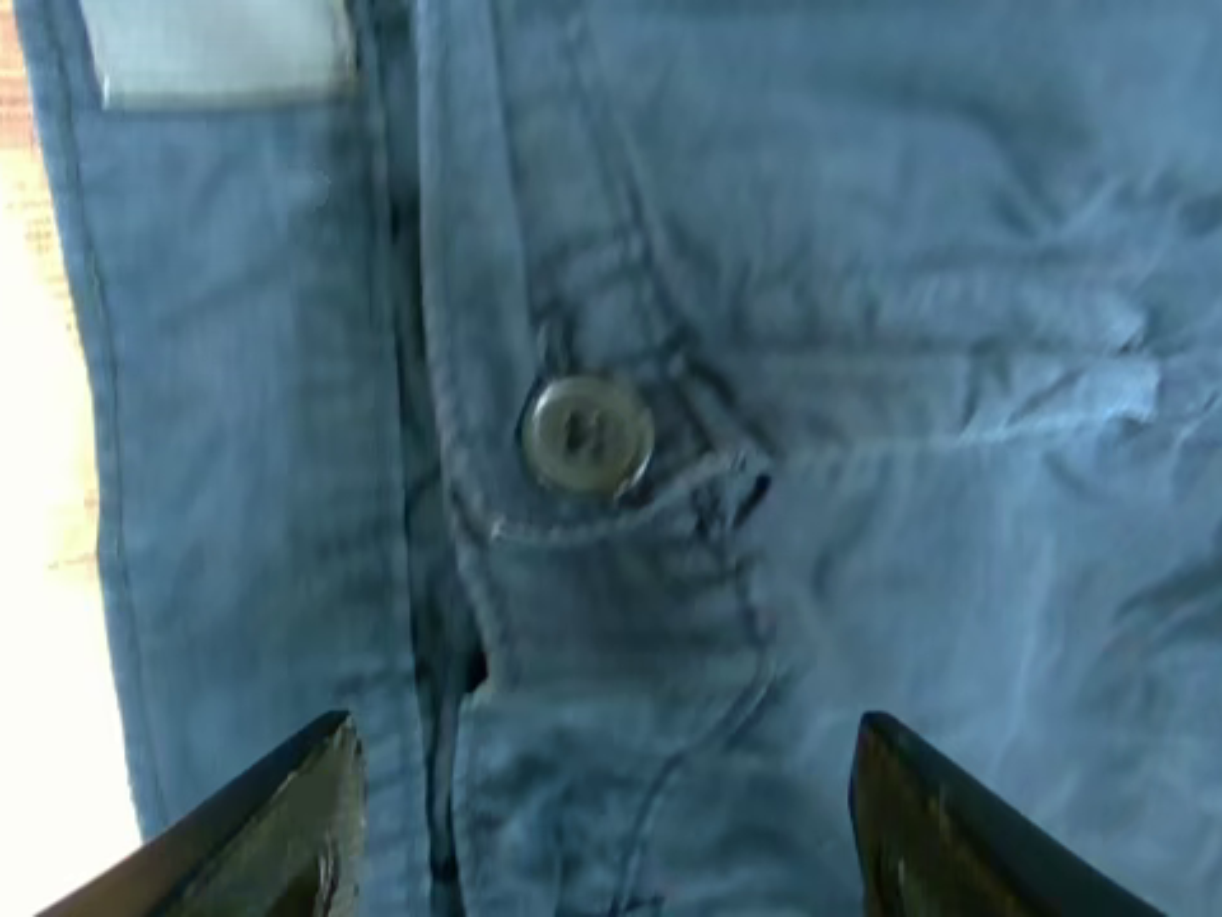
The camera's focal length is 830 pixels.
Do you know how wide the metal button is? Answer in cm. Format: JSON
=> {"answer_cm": 2.1}
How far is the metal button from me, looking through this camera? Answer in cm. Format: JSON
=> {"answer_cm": 12.6}
